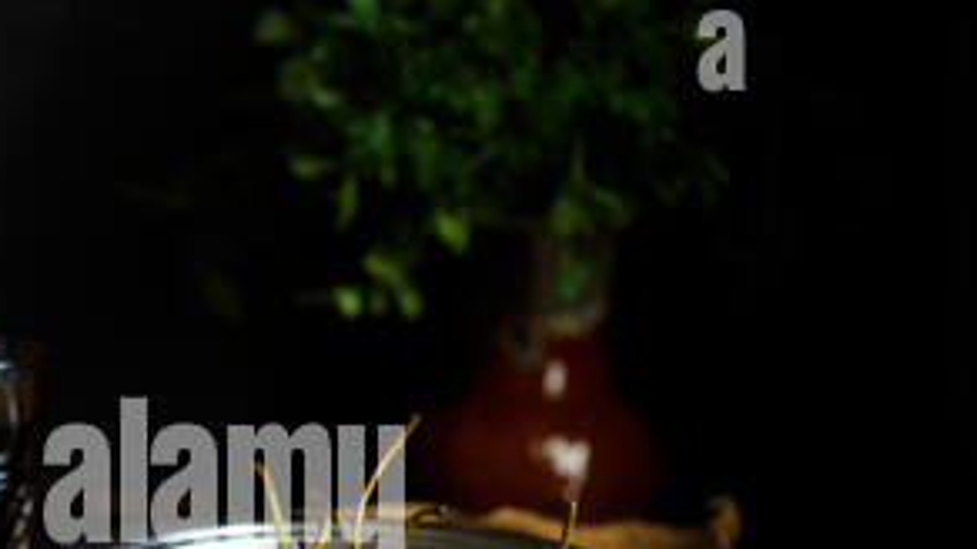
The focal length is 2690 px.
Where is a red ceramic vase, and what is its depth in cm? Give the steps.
Location: (543, 403)
Edges: (523, 503), (580, 242)
Size in pixels = √((580 − 523)² + (503 − 242)²) = 267 px
Physical size ≈ 12.3 cm
Distance from the camera = focal length × physical size ÷ size in pixels = 2690 × 12.3 ÷ 267 = 123.9 cm
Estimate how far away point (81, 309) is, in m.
1.432
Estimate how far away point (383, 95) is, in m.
1.211
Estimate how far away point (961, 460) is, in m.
1.314
